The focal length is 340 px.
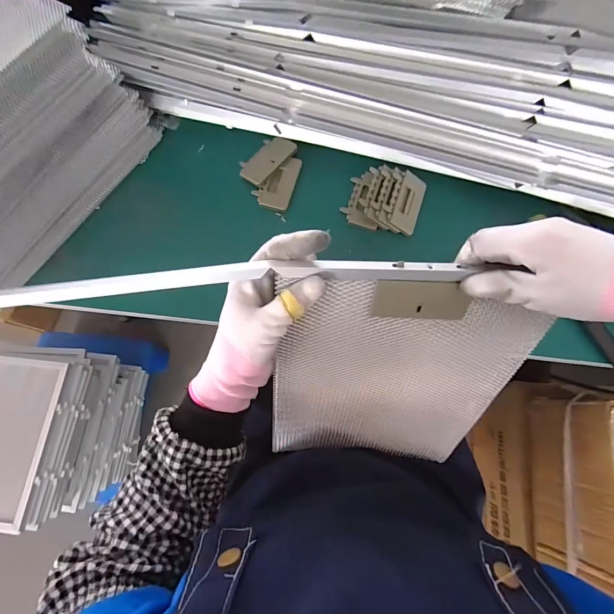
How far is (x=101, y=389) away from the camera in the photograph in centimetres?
77.6

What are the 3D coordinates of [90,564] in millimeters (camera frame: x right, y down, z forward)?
(-174, 206, 276)

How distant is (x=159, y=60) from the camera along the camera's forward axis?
45.2 cm

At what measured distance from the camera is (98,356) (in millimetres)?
764

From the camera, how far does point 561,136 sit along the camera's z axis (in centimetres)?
44.8

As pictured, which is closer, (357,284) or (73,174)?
(357,284)

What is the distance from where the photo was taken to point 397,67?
1.599ft

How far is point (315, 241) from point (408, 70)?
38.8 centimetres

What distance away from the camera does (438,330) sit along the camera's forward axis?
1.271ft

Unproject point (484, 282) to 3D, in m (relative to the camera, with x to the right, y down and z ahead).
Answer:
(0.142, -0.020, 0.276)

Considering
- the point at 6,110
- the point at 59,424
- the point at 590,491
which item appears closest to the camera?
the point at 6,110

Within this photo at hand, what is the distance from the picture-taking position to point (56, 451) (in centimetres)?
62.1

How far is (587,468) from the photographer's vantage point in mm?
551

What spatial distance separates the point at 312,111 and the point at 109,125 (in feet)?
0.877

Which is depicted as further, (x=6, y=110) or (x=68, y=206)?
(x=68, y=206)

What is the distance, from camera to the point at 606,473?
1.725 ft

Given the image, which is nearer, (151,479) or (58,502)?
(151,479)

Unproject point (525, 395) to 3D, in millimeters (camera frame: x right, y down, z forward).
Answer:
(453, 184, 716)

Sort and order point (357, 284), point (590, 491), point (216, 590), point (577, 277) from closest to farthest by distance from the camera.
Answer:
point (216, 590)
point (577, 277)
point (357, 284)
point (590, 491)

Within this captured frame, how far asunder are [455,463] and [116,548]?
1.487 ft

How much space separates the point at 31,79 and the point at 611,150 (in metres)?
0.681

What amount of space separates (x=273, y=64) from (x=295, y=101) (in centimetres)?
7.0

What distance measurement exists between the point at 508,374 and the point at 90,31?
26.73 inches
